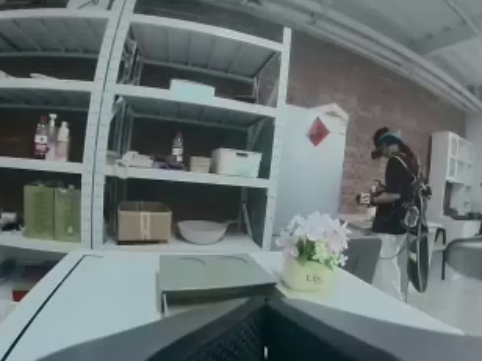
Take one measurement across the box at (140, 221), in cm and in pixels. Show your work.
Real span ≈ 27.6 cm
Opposite edges: (118, 221), (171, 221)
Apparent span = 171 - 118 = 53 px
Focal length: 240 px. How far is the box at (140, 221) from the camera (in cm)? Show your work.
Depth = focal length * real span / apparent span = 240 * 27.6 / 53 = 125.0 cm
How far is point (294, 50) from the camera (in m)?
2.058
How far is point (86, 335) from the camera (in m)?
0.291
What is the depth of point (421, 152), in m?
2.735
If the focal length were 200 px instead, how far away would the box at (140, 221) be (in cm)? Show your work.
Depth = focal length * real span / apparent span = 200 * 27.6 / 53 = 104.2 cm
